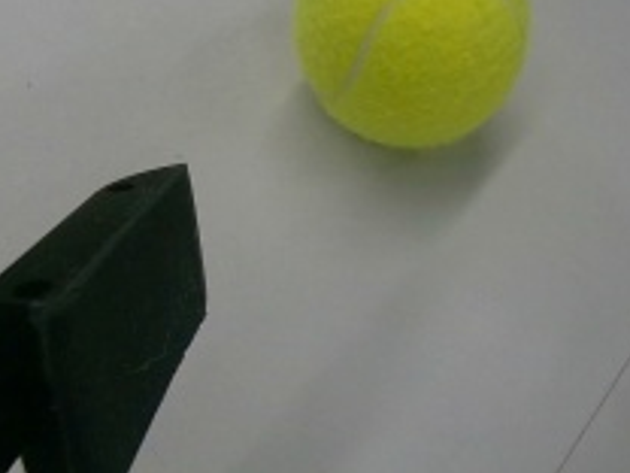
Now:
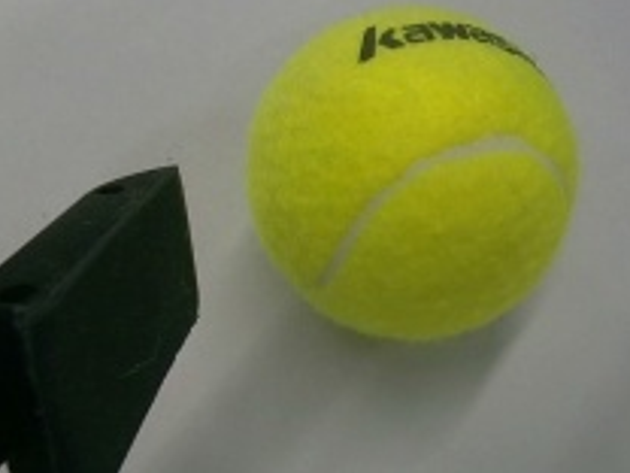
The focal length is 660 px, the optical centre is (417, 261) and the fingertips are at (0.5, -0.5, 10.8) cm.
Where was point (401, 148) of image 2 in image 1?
out of view
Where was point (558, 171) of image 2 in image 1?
[511, 3]
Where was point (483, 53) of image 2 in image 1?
out of view
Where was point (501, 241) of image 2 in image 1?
[470, 41]
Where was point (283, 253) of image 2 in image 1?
[321, 63]
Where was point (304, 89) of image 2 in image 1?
out of view
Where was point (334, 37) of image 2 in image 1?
out of view
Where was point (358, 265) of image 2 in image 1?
[375, 59]
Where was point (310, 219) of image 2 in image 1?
[341, 30]
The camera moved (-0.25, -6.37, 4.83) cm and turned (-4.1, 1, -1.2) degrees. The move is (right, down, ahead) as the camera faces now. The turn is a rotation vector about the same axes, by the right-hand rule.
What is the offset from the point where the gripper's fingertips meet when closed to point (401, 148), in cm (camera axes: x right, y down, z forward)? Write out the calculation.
In image 1: out of view, so can't triangulate
Depth by eye ~ 10.7 cm
Right of the camera = (x - centre x) * depth / focal length = (401 - 417) * 10.7 / 660 = -0.3 cm
Down from the camera = (y - centre y) * depth / focal length = (148 - 261) * 10.7 / 660 = -1.8 cm
Offset = (right, down, depth) - fingertips = (-0.3, -1.8, 10.7) - (0.5, -0.5, 10.8) = (-0.8, -1.3, -0.1) cm
Would closing now pinch that exact spot? maybe
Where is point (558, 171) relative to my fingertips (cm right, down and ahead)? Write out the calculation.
In image 1: (511, 3)
Lens distortion: small
Corrected for the turn = (511, 3) rotated by (4.1, -1, 1.2) degrees = (508, -50)
Disparity in y = -50 - 171 = -221 px
Pixels from centre = -50 - 261 = -311 px
Depth = (focal length * move down - pixels from centre * move ahead) / disparity = (660 * (-6.37) - (-311) * 4.83) / (-221) = (-4204.2 - (-1502.13)) / (-221) = -2702.07 / (-221) = 12.2 cm
Right of the camera = (x - centre x) * depth / focal length = (558 - 417) * 12.2 / 660 = 2.6 cm
Down from the camera = (y - centre y) * depth / focal length = (171 - 261) * 12.2 / 660 = -1.7 cm
Offset = (right, down, depth) - fingertips = (2.6, -1.7, 12.2) - (0.5, -0.5, 10.8) = (2.1, -1.2, 1.4) cm
Would closing now pinch that exact spot? no
